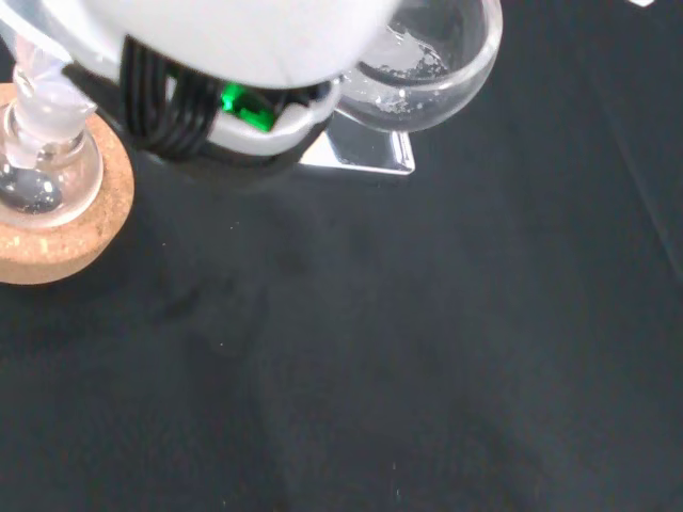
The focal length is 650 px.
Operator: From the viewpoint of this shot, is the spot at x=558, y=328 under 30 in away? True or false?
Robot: True.
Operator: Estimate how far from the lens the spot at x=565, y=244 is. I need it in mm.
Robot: 478 mm, roughly.
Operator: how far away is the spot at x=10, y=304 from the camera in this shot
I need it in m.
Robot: Maybe 0.264 m.
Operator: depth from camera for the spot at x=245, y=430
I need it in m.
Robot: Somewhere near 0.300 m.
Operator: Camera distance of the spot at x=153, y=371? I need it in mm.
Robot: Its depth is about 286 mm.
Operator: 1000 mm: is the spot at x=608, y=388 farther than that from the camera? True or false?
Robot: False.
